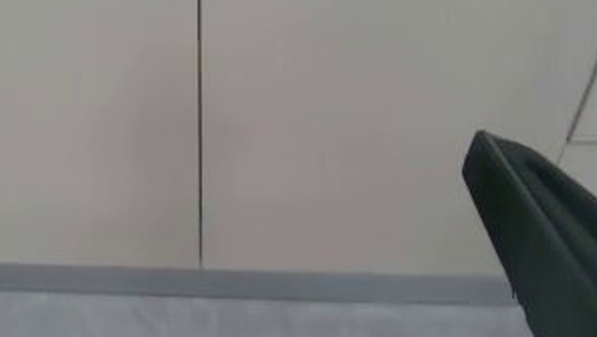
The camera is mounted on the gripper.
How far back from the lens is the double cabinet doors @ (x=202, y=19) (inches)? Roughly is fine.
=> Relative to the camera, the double cabinet doors @ (x=202, y=19) sits at a depth of 26 inches.
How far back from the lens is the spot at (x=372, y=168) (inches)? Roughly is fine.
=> Relative to the camera, the spot at (x=372, y=168) sits at a depth of 32 inches.
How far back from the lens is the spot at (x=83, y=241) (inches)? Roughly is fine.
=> Relative to the camera, the spot at (x=83, y=241) sits at a depth of 33 inches.
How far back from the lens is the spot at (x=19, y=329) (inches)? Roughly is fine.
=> Relative to the camera, the spot at (x=19, y=329) sits at a depth of 36 inches.
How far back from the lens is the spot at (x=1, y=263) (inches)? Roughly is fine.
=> Relative to the camera, the spot at (x=1, y=263) sits at a depth of 34 inches.
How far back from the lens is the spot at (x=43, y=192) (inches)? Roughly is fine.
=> Relative to the camera, the spot at (x=43, y=192) sits at a depth of 31 inches.
